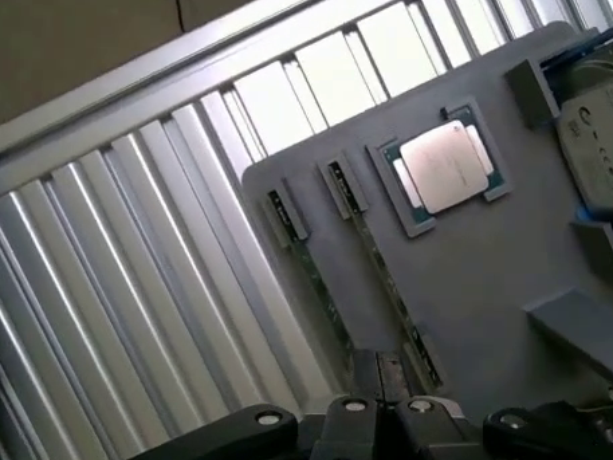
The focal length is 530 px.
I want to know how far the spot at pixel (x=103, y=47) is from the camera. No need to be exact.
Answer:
1.14 m
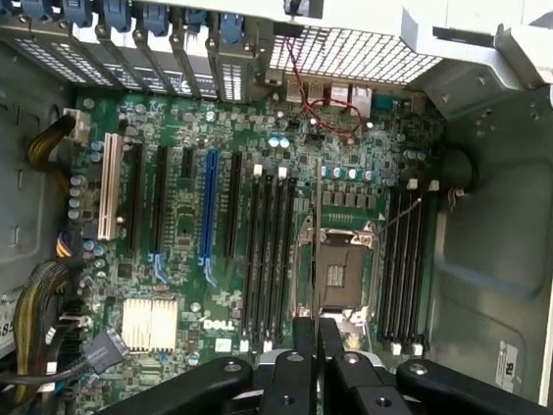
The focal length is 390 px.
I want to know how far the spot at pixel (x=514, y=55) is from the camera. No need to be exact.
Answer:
0.21 m
